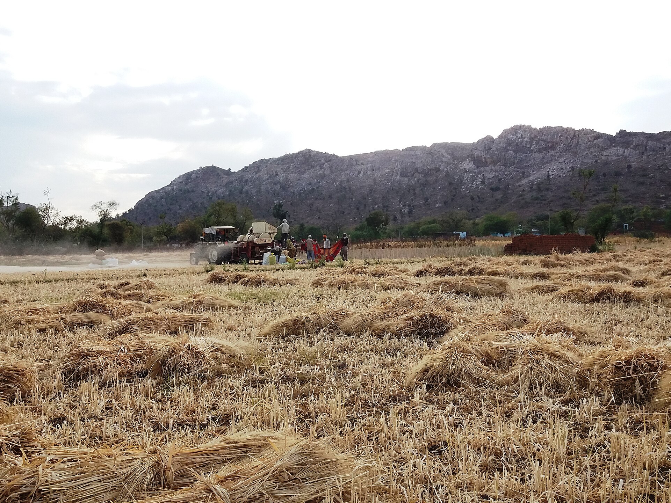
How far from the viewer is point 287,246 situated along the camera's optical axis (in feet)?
100

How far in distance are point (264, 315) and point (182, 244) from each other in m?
51.6

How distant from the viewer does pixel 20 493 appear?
75.2 inches

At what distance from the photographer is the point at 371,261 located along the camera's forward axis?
26.5m

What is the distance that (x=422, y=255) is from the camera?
3037 centimetres

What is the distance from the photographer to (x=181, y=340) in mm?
4570

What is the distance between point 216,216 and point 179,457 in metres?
66.9

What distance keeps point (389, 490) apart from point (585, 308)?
6.22m

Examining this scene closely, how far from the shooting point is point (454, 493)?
86.5 inches

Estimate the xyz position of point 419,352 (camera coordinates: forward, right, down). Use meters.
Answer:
(4.89, 0.85, 1.02)

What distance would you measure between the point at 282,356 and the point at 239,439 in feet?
8.12

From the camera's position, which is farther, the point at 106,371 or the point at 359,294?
the point at 359,294

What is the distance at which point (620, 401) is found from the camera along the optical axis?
334 cm

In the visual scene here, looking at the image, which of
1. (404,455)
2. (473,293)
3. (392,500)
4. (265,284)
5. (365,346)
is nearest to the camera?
(392,500)

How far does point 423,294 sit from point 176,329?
3.65 metres

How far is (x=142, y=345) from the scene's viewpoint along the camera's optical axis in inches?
182

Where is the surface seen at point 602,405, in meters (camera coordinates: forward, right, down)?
(3.30, 1.79, 1.04)

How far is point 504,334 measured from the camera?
4.67 m

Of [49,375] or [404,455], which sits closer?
[404,455]

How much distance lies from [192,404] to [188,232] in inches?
2483

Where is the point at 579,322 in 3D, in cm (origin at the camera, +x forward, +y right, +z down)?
(593, 296, 86)

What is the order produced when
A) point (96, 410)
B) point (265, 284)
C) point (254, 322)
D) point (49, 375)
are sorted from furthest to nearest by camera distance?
point (265, 284) > point (254, 322) > point (49, 375) > point (96, 410)

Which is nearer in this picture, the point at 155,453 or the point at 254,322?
the point at 155,453
